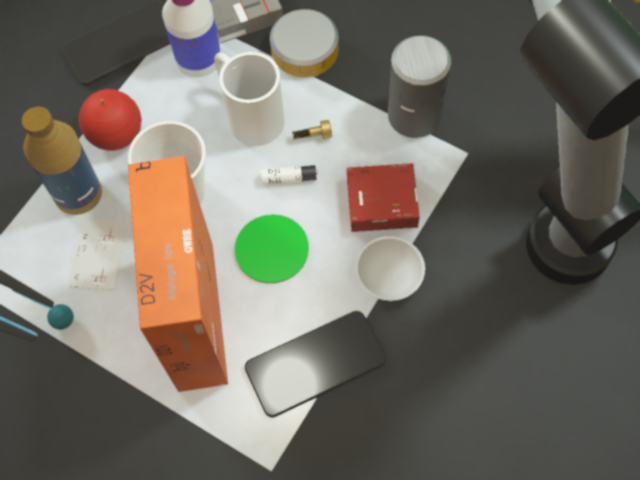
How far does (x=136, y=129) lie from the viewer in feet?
3.67

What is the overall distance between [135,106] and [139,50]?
0.12 meters

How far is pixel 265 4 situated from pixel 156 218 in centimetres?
43.6

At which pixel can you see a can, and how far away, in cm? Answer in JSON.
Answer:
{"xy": [418, 86], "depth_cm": 104.2}

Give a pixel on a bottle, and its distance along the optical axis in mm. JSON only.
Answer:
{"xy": [60, 162], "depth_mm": 1011}

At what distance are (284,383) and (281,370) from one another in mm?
15

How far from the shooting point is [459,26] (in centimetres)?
121.4

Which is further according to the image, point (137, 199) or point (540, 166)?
point (540, 166)

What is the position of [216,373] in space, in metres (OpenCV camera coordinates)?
(-0.108, 0.139, 0.982)

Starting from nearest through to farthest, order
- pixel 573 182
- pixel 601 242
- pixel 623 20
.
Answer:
pixel 623 20 → pixel 573 182 → pixel 601 242

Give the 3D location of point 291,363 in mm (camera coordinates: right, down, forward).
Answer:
(-31, 134, 1024)

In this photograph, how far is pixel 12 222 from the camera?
43.85 inches

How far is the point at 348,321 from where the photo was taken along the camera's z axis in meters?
1.04

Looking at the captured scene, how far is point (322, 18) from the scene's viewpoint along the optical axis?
1182 mm

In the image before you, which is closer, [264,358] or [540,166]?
[264,358]

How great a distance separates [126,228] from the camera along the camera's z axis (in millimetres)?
1107

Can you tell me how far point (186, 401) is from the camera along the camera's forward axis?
101.8 cm

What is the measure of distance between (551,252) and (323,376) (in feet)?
0.94

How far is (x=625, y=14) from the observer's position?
1.22 meters
